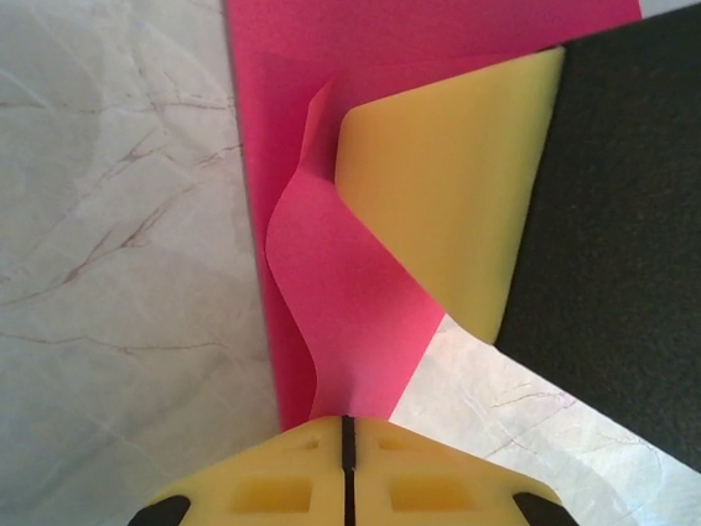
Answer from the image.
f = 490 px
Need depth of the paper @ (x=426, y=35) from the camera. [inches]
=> 3.2
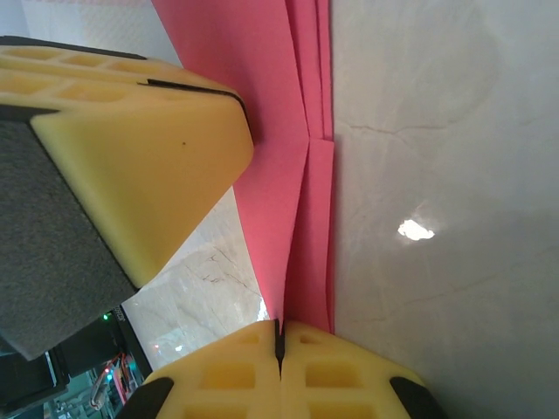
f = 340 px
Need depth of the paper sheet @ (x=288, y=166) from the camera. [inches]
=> 3.0
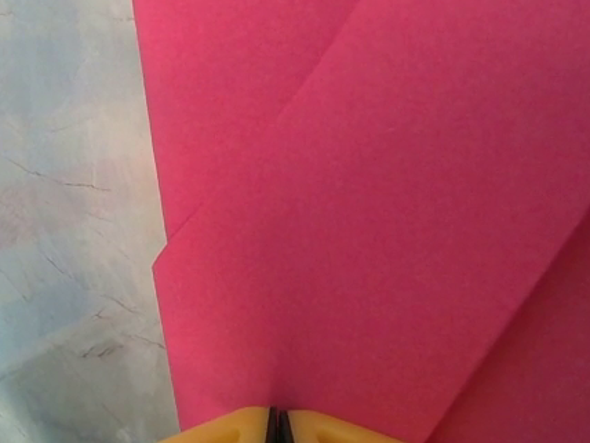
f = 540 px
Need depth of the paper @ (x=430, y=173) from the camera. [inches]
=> 2.5
